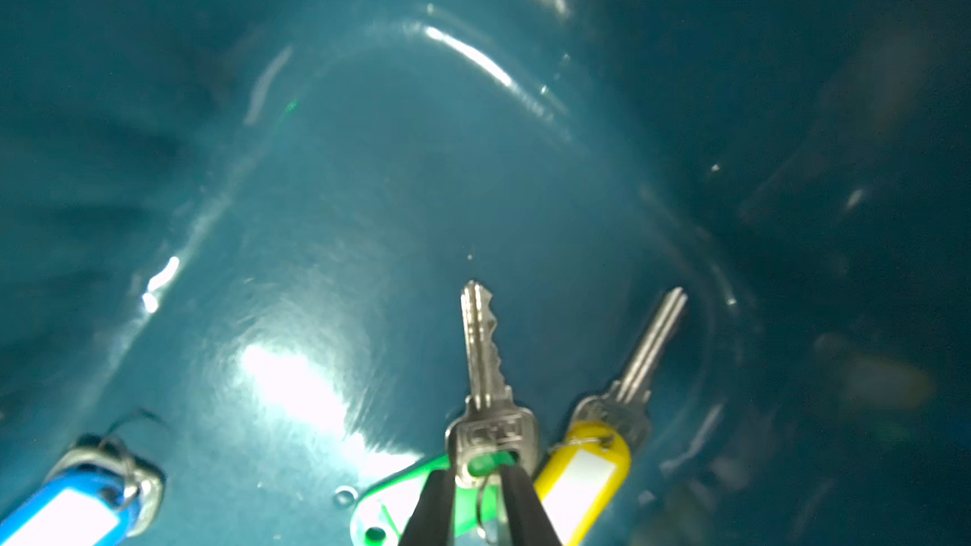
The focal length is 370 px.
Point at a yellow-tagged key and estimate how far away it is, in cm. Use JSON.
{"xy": [580, 479], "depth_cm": 10.8}
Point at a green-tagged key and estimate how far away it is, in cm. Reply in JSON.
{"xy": [386, 504], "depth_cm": 10.7}
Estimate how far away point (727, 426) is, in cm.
10.4
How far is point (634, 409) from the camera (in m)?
0.11
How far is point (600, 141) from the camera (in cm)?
9.6
